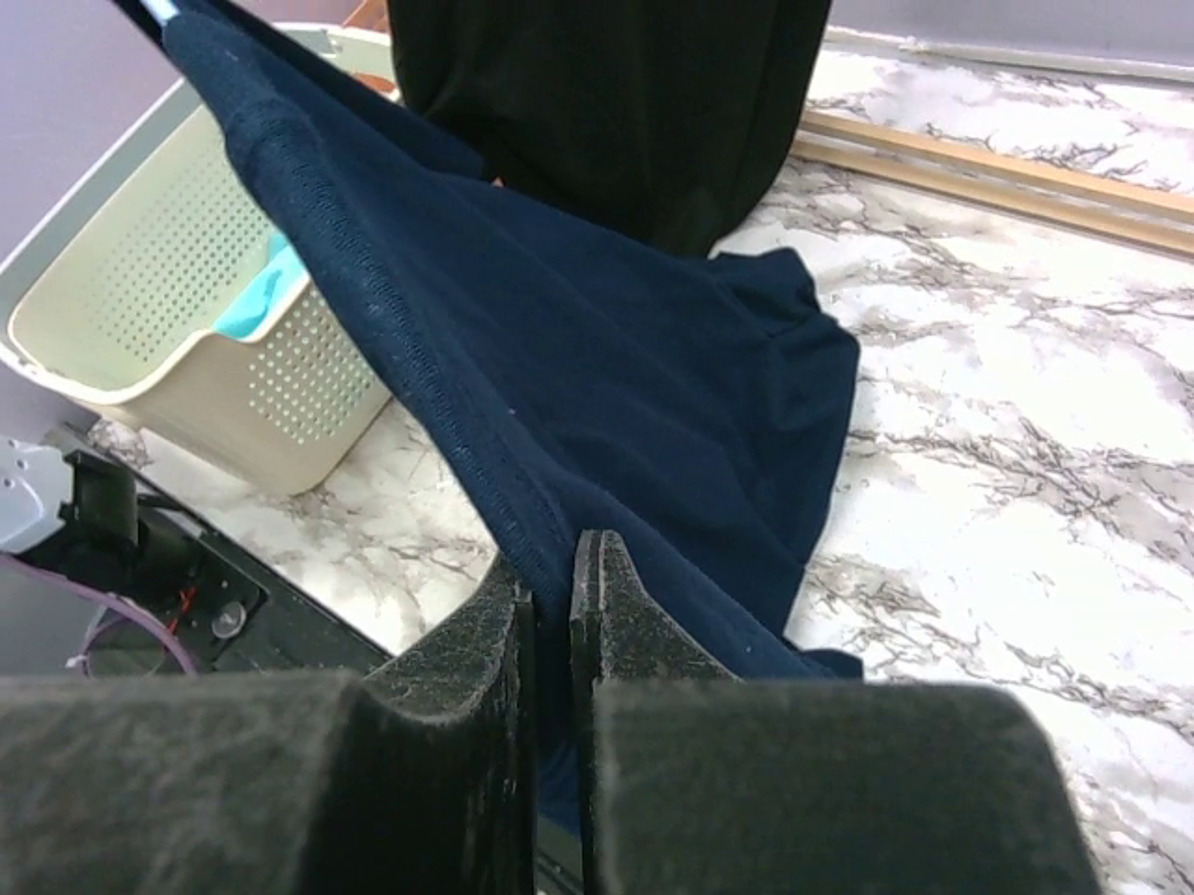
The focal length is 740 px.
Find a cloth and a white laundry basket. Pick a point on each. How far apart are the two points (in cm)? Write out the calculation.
Cloth: at (644, 116), depth ≈ 53.5 cm
White laundry basket: at (118, 288), depth ≈ 67.6 cm
Gap in the image plane ≈ 49.0 cm
Depth gap = 67.6 - 53.5 = 14.1 cm
Straight-line distance = sqrt(gap in the image plane^2 + depth gap^2) = sqrt(49.0^2 + 14.1^2) = 51.0 cm
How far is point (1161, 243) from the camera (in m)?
0.533
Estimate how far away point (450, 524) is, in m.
0.599
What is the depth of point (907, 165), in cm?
62.6
